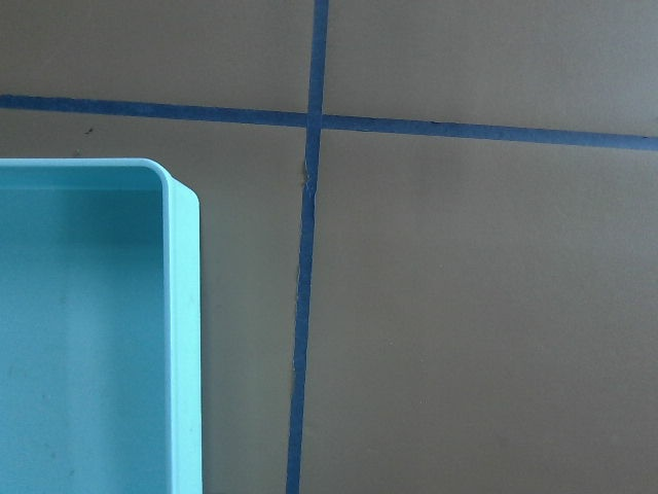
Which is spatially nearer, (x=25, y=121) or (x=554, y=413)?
(x=25, y=121)

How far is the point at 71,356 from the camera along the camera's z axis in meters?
0.350

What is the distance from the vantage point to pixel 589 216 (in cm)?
36.1

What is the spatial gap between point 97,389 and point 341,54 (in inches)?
12.04

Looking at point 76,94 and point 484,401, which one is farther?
point 484,401

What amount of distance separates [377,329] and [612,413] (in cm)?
19.6

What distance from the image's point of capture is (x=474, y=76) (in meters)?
0.351

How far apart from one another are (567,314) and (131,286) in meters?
0.329

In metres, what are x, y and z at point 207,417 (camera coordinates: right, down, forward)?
(-0.093, 0.130, 0.360)

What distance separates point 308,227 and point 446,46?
0.167 m

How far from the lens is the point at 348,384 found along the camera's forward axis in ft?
1.187

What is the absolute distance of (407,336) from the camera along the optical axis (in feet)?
1.185

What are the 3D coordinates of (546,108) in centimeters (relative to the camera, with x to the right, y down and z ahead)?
(16.1, -10.2, 35.5)

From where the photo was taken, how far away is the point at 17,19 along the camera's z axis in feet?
1.108

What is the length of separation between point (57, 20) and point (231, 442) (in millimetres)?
334

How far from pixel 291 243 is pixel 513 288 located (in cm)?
17.2

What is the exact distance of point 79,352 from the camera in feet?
1.147

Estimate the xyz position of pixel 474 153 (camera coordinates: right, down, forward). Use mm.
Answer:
(107, -68, 355)

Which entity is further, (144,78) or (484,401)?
(484,401)

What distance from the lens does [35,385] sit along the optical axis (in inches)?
13.76

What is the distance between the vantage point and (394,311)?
360 millimetres
